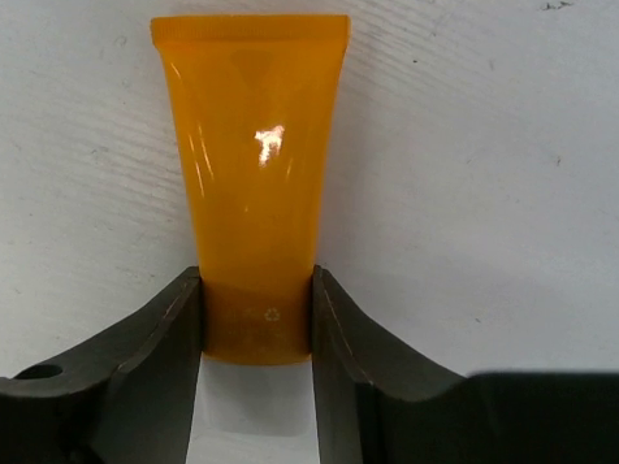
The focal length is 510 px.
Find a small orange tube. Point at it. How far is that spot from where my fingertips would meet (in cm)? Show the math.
Where the fingertips would meet: at (258, 278), depth ≈ 14.9 cm
Small orange tube: at (251, 78), depth ≈ 11.4 cm
Ahead = object depth − fingertip depth = 11.4 − 14.9 = -3.5 cm
Right of the fingertips ≈ 0.0 cm
Down from the fingertips ≈ -4.9 cm
Distance = √(ahead² + right² + down²) = √((-3.5)² + 0.0² + (-4.9)²) = 6.0 cm
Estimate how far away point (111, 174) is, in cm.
14.1
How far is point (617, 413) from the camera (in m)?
0.032
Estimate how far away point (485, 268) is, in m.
0.151
